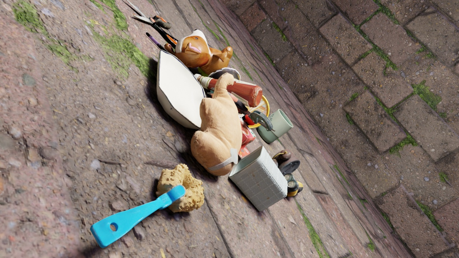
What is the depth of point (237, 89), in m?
0.88
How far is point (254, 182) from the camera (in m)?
0.71
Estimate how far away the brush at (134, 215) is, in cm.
43.9
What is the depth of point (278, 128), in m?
1.15
